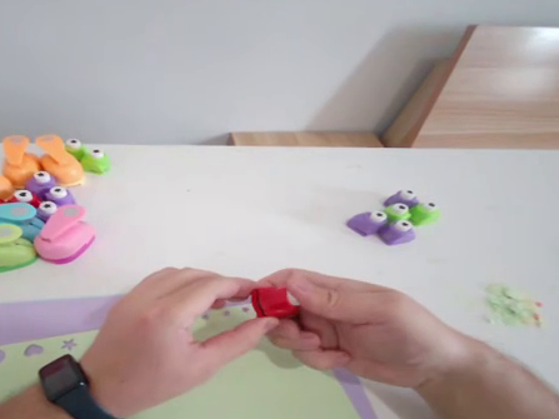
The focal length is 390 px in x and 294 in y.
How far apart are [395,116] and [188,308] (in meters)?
1.06

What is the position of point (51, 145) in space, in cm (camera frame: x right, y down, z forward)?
(-23.9, -9.2, 39.6)

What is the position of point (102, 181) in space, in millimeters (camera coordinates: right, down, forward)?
(-202, -45, 432)

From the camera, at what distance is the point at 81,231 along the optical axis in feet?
1.12

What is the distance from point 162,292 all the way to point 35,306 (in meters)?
0.15

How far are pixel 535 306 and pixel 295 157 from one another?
0.34 m

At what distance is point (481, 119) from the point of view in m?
1.17

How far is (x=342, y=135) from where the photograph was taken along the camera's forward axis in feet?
3.85

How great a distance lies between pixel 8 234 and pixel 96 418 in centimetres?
21.3

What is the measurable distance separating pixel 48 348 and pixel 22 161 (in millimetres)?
260

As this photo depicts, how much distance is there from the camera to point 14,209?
0.31 metres

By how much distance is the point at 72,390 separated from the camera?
0.18 m

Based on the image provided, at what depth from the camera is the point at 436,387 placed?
257 mm

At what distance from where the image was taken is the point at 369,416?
283 millimetres

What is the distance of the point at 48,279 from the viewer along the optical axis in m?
0.31

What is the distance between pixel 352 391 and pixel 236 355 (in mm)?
128

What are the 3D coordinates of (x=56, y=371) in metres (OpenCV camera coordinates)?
(-0.134, 0.128, 0.197)

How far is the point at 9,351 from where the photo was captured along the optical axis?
9.76 inches
